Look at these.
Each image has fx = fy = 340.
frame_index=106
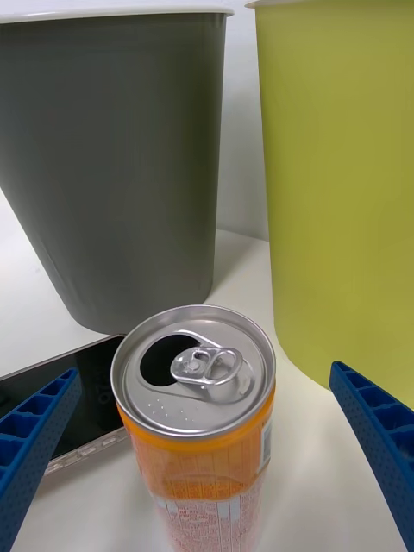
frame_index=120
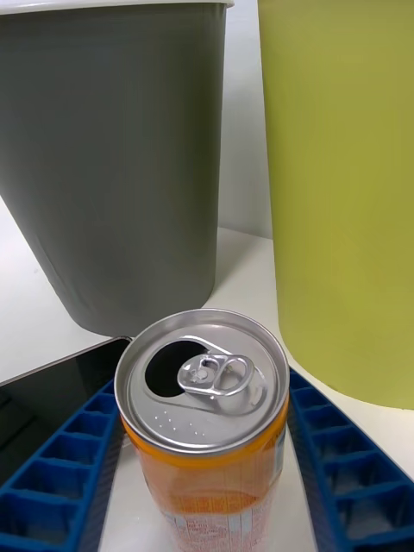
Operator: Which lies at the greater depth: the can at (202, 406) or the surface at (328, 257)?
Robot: The surface at (328, 257).
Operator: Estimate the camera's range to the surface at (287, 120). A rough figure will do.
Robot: Approx. 16 cm.
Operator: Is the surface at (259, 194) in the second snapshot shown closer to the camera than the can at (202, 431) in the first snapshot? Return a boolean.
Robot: False
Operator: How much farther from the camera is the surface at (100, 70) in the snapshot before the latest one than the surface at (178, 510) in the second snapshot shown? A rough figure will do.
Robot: 6 cm.
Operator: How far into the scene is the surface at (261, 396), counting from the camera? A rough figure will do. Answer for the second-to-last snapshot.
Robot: Approx. 10 cm.
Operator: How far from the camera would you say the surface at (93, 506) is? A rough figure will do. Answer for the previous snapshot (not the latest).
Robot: Approx. 19 cm.
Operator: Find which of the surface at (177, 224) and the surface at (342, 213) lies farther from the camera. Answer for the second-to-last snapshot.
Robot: The surface at (177, 224).
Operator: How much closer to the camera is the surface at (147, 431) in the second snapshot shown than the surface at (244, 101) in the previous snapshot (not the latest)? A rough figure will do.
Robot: 25 cm.
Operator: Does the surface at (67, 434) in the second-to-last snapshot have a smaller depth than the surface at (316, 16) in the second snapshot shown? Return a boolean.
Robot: False
